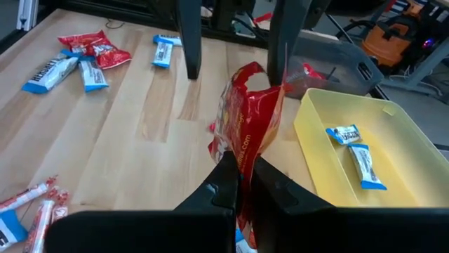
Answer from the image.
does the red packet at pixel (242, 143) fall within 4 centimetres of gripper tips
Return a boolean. true
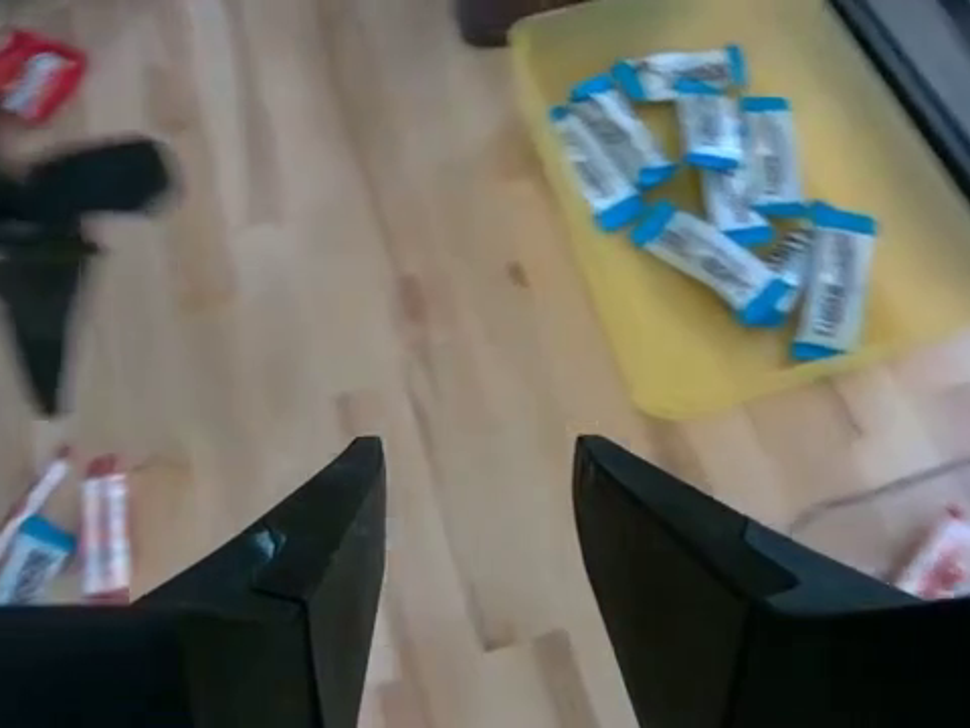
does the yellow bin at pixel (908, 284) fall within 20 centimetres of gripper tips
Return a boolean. false
